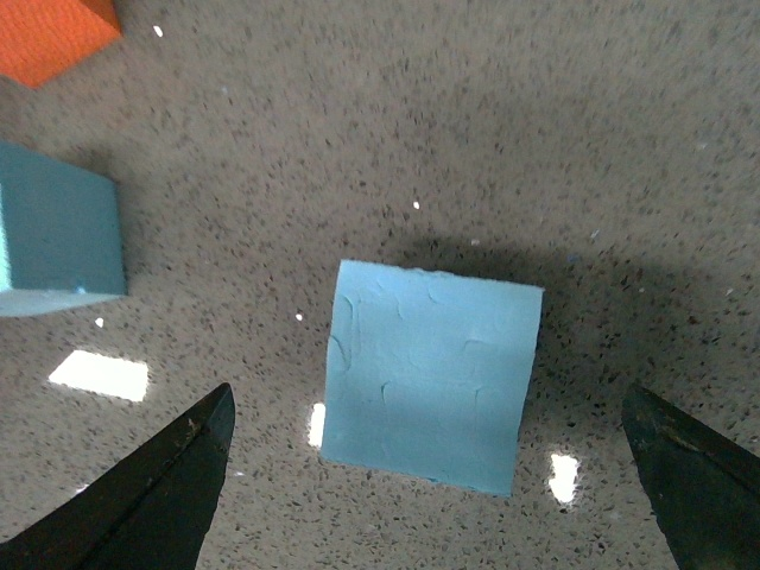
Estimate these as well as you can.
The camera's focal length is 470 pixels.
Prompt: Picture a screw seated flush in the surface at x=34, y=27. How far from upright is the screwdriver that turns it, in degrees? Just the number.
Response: 87

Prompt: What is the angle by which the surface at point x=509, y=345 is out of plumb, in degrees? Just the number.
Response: 89

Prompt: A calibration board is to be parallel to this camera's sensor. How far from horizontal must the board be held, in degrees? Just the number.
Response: 13

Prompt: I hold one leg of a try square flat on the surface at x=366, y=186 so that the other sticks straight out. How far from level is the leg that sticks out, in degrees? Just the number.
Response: 90

